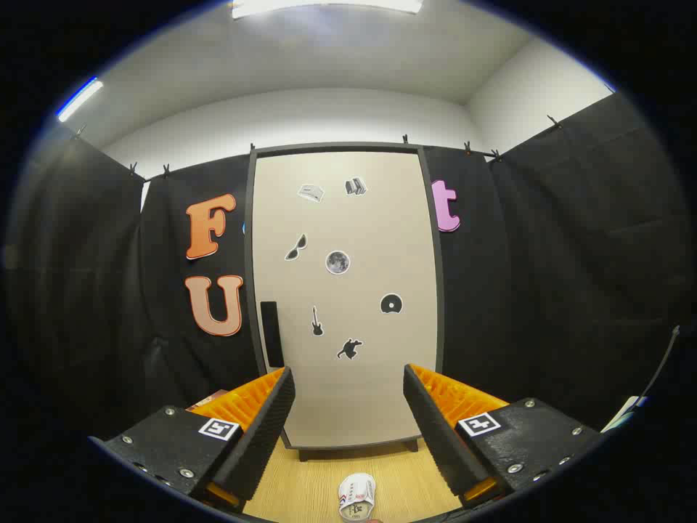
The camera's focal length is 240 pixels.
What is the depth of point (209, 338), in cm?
88.9
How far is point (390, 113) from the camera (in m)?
1.169
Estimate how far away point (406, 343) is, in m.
0.423
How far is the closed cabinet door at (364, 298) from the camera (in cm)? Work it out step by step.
Physical span ~ 34.1 cm
Edge pixels: (256, 301), (439, 296)
Apparent span = sqrt((439 - 256)**2 + (301 - 296)**2) = 183 px
Distance from the camera = focal length * physical span / apparent span = 240 * 34.1 / 183 = 44.7 cm
